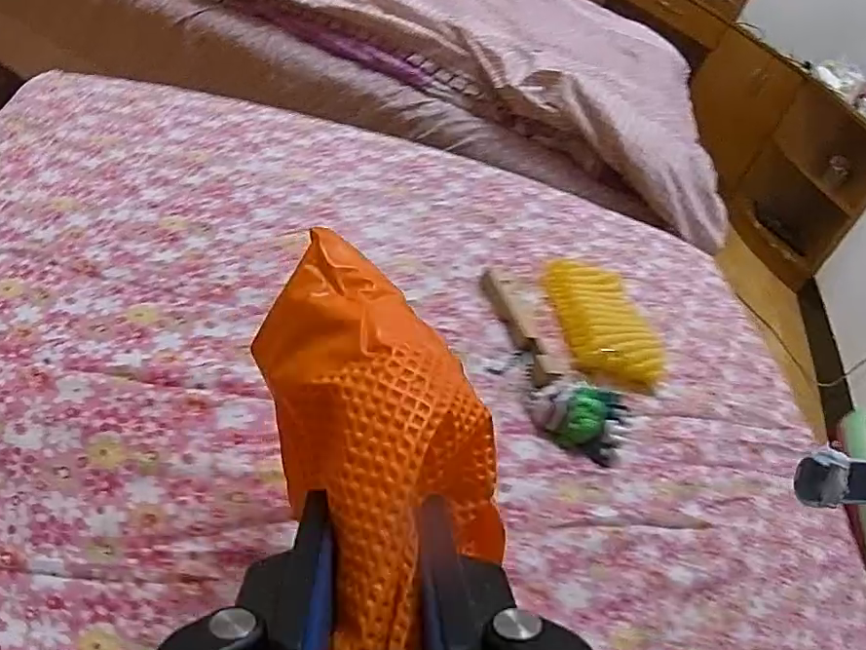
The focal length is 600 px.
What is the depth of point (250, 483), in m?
0.200
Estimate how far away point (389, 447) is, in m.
0.108
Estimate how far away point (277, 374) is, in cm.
12.9
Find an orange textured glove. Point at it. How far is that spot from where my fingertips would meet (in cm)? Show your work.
Where the fingertips would meet: at (382, 513), depth ≈ 13.1 cm
Orange textured glove: at (382, 421), depth ≈ 11.0 cm
Ahead = object depth - fingertip depth = 11.0 - 13.1 = -2.1 cm
Right of the fingertips ≈ 0.0 cm
Down from the fingertips ≈ -2.3 cm
Total distance = √(ahead² + right² + down²) = √((-2.1)² + 0.0² + (-2.3)²) = 3.1 cm
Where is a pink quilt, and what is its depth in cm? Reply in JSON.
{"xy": [19, 448], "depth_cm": 17.6}
